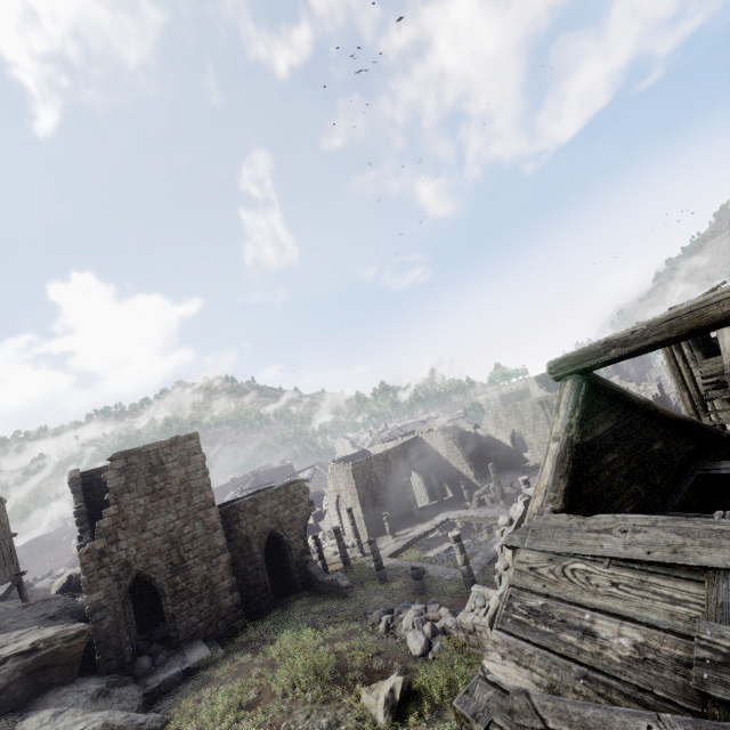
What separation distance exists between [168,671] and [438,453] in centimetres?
2868

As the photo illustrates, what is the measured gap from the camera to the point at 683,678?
260 centimetres

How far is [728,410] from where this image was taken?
16.1 metres

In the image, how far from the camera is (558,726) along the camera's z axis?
2.74 m

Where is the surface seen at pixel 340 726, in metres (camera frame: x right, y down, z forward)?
(-0.66, 9.75, 9.86)

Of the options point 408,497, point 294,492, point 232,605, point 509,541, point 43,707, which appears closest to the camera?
point 509,541

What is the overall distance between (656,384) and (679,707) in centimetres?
3748

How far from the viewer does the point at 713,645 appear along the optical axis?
8.02ft

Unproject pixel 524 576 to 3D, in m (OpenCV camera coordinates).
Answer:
(1.76, 2.34, 4.04)

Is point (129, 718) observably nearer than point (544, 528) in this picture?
No

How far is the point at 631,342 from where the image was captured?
536cm

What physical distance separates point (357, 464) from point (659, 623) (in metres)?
32.6

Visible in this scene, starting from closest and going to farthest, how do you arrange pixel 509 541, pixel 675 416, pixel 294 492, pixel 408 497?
pixel 509 541
pixel 675 416
pixel 294 492
pixel 408 497

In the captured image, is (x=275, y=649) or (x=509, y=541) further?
(x=275, y=649)

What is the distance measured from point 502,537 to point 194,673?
1415 centimetres

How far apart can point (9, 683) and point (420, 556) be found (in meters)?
20.9

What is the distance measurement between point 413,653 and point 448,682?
2.85m

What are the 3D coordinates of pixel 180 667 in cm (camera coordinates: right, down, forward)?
(-775, 1274, 1535)

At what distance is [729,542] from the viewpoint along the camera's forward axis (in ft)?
9.47

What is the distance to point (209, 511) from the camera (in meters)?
19.6

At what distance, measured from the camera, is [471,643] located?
12773 mm

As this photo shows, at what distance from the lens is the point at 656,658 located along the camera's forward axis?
2.78 metres

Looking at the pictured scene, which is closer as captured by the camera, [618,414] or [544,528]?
[544,528]
